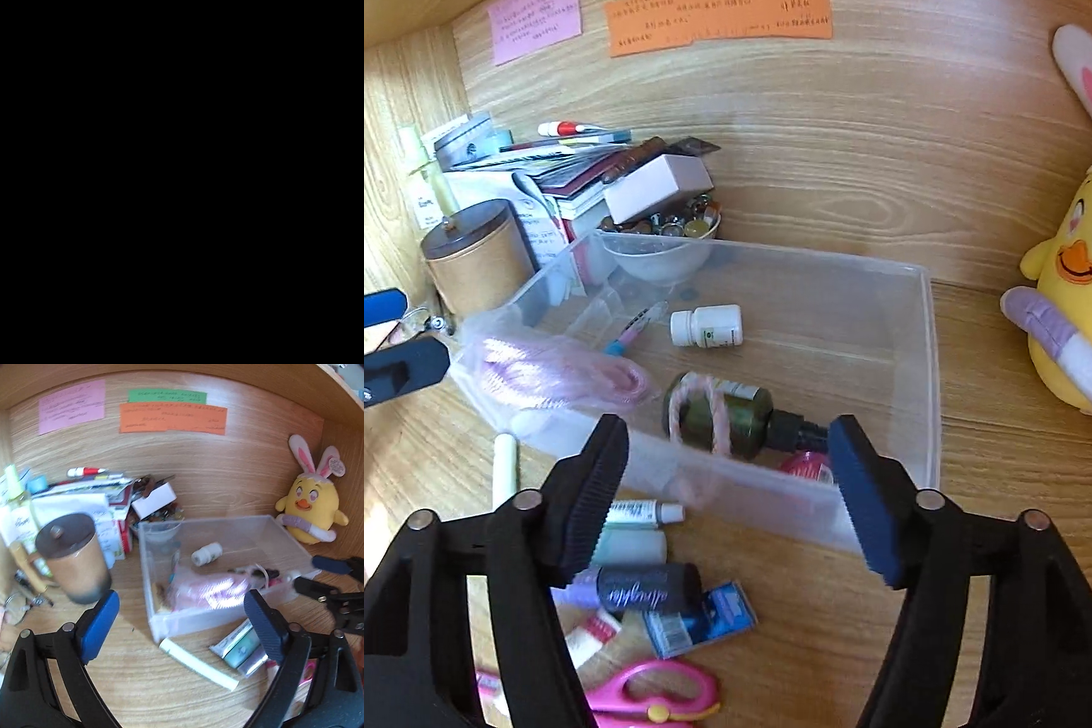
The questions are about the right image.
Range to the white stick located at <503, 469>?
=> Approximately 21.9 cm.
Before I do anything, I need to know how wide the white pill bottle located at <706, 327> is.
=> Roughly 2.9 cm.
